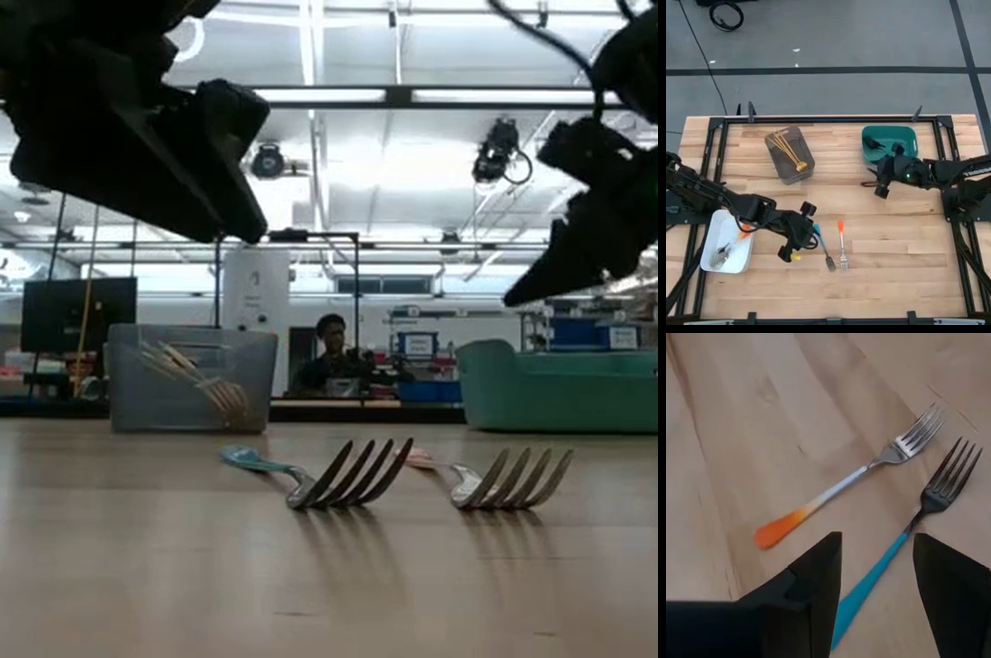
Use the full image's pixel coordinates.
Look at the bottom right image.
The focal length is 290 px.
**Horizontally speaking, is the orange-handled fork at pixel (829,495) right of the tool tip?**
nope

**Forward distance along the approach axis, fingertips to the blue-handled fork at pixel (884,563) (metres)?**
0.074m

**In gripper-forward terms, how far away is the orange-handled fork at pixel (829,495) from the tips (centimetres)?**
11.7cm

